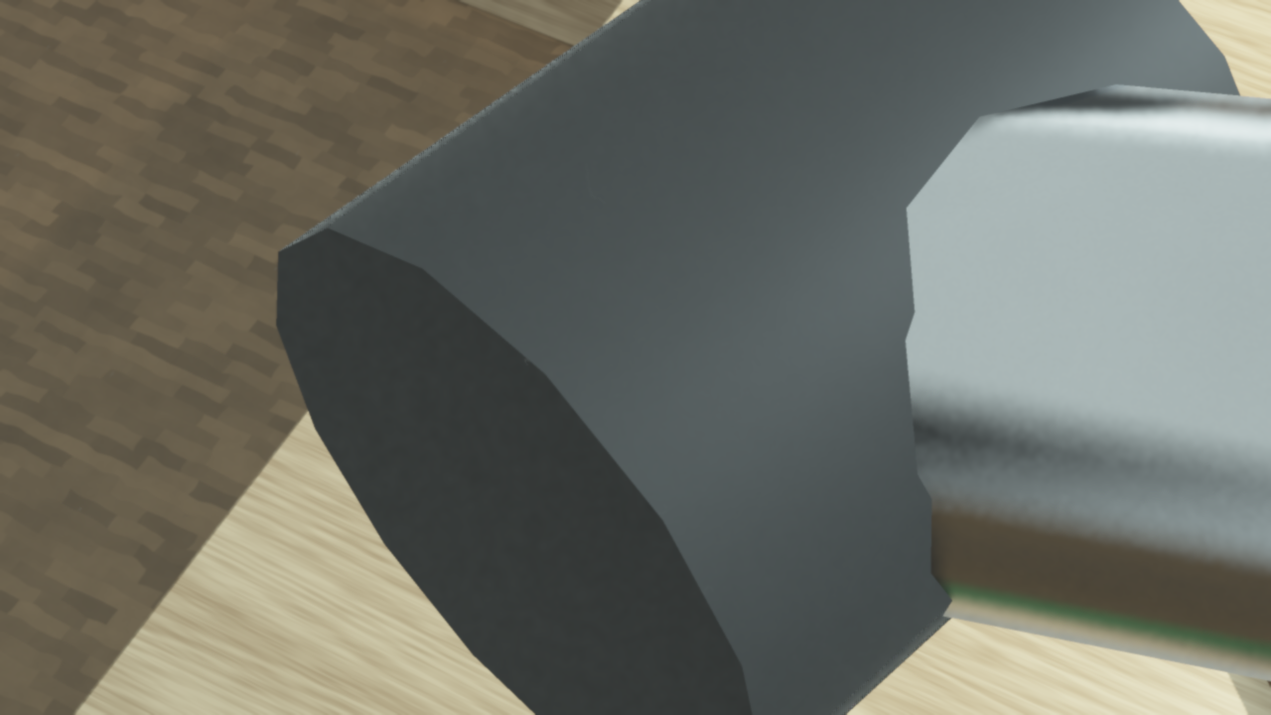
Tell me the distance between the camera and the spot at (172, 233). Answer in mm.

2076 millimeters

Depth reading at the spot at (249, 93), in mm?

2176 millimeters

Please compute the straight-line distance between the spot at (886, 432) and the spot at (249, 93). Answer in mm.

1924 millimeters

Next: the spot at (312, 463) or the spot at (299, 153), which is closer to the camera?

the spot at (312, 463)

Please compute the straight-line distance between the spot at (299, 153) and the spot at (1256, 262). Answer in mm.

1885 millimeters

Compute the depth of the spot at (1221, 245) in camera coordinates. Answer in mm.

297 millimeters

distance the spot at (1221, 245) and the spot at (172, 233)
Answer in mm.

1848 millimeters

